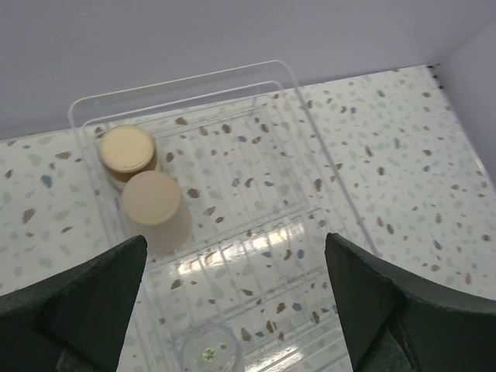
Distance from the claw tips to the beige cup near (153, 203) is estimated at 18.8 cm.
